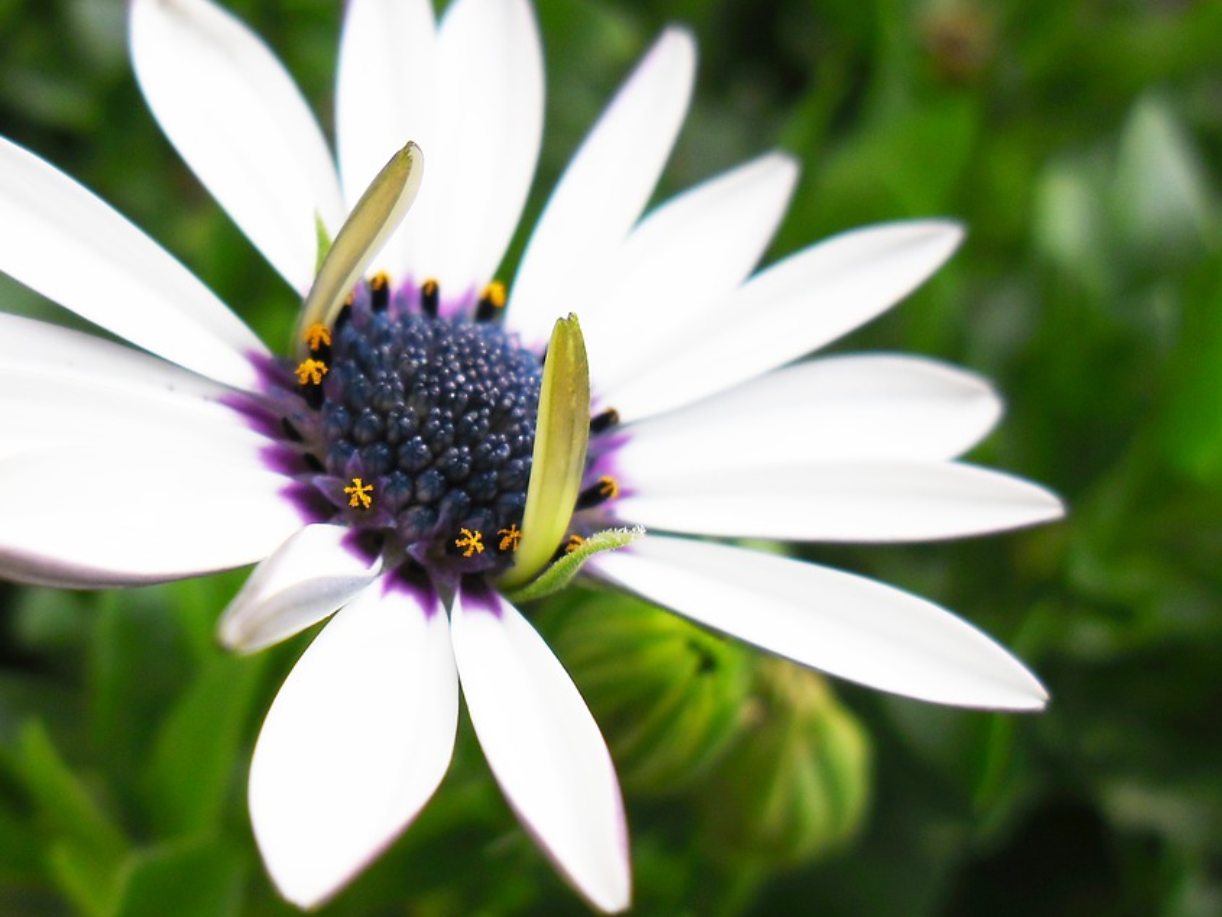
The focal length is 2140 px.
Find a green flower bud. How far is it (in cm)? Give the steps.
Pixel: (654, 687)
Endpoints: (579, 599), (716, 761)
Size in the image = sqrt((716 - 579)^2 + (761 - 599)^2) = 212 px
Physical size: about 1.0 cm
Depth = focal length * physical size / size in the image = 2140 * 1.0 / 212 = 10.1 cm
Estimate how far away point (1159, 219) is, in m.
0.165
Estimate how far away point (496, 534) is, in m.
0.105
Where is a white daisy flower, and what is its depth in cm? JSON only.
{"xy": [420, 404], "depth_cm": 10.9}
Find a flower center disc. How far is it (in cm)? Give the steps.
Pixel: (421, 436)
Endpoints: (350, 305), (488, 573)
Size in the image = sqrt((488 - 350)^2 + (573 - 305)^2) = 301 px
Physical size: about 1.5 cm
Depth = focal length * physical size / size in the image = 2140 * 1.5 / 301 = 10.7 cm
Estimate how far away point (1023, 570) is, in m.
0.163
